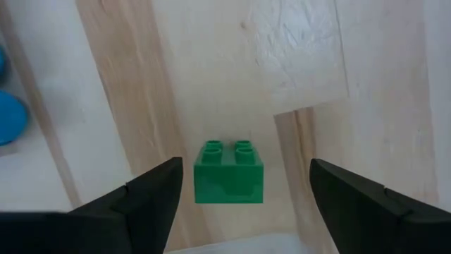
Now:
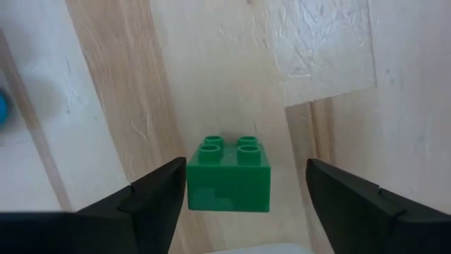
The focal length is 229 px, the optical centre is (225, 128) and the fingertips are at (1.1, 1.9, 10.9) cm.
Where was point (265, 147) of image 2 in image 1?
[258, 149]
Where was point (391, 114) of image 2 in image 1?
[361, 120]
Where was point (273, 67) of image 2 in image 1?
[263, 82]
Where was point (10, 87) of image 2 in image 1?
[29, 99]
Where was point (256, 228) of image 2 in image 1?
[251, 219]
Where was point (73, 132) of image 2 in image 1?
[86, 139]
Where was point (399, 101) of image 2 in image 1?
[367, 109]
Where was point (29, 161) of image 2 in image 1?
[43, 164]
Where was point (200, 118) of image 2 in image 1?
[201, 125]
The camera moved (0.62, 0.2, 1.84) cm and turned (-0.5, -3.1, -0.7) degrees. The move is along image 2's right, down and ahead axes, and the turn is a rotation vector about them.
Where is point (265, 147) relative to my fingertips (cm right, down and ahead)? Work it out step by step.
Same point in image 1: (258, 149)
Lens distortion: small
Corrected for the turn = (258, 149) rotated by (0.5, 3.1, 0.7) degrees = (270, 148)
Disparity in x = 270 - 265 = 5 px, too small to triangulate
Depth ≈ 11.8 cm
Right of the camera = (x - centre x) · depth / focal length = (265 - 225) · 11.8 / 229 = 2.1 cm
Down from the camera = (y - centre y) · depth / focal length = (147 - 128) · 11.8 / 229 = 1.0 cm
From the fingertips = (right, down, depth) - fingertips = (2.1, 1.0, 11.8) - (1.1, 1.9, 10.9) = (1.0, -0.9, 0.9) cm
Is that point where the fingertips would close? maybe
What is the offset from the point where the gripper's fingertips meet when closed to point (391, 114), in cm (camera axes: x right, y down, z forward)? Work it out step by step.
Same point in image 1: (361, 120)
Lens distortion: small
Corrected for the turn = (361, 120) rotated by (0.5, 3.1, 0.7) degrees = (378, 119)
Disparity in x = 378 - 391 = -13 px
Pixels from centre = 378 - 225 = 153 px
Depth = (focal length · move right - pixels from centre · move ahead) / disparity = (229 · 0.62 - 153 · 1.84) / (-13) = (141.98 - 281.52) / (-13) = -139.54 / (-13) = 10.7 cm
Right of the camera = (x - centre x) · depth / focal length = (391 - 225) · 10.7 / 229 = 7.8 cm
Down from the camera = (y - centre y) · depth / focal length = (114 - 128) · 10.7 / 229 = -0.7 cm
From the fingertips = (right, down, depth) - fingertips = (7.8, -0.7, 10.7) - (1.1, 1.9, 10.9) = (6.7, -2.6, -0.2) cm
Is that point where the fingertips would close? no
